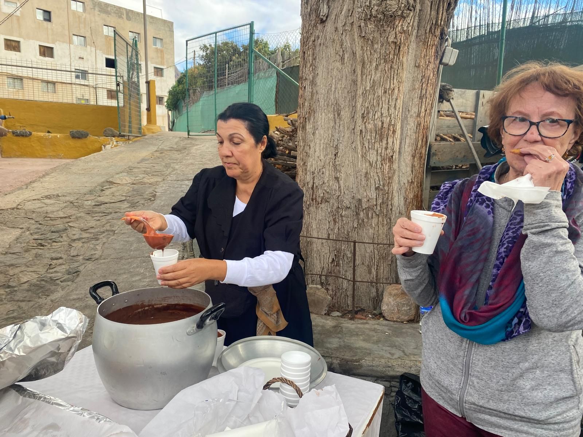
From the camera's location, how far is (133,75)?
11227mm

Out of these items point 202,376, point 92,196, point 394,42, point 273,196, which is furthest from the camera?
point 92,196

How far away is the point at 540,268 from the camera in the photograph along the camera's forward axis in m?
1.10

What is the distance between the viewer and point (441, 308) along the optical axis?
53.0 inches

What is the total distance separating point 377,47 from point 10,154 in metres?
12.1

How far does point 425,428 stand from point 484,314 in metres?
0.63

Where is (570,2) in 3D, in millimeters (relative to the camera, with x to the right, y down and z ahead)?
(4188, -3246, 6047)

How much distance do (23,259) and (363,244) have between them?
360 centimetres

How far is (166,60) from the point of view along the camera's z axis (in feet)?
97.1

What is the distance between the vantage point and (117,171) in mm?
7262

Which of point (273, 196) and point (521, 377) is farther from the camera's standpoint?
point (273, 196)

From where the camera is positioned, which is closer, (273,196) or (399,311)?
(273,196)

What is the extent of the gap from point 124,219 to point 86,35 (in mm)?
30140

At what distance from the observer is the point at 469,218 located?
1367 millimetres

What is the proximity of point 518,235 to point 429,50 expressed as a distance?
1986 millimetres

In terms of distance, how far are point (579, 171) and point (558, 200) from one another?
0.26 meters

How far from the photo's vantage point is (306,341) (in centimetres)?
206

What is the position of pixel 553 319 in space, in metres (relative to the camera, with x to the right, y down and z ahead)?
(0.72, 0.28, 1.10)

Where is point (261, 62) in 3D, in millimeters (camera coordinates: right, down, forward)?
(-658, -3379, 8703)

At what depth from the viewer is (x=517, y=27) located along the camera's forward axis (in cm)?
625

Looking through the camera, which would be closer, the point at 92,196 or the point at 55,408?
the point at 55,408

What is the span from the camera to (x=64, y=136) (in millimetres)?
11266

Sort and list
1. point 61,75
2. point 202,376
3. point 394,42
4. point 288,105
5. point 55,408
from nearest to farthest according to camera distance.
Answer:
point 55,408 < point 202,376 < point 394,42 < point 288,105 < point 61,75
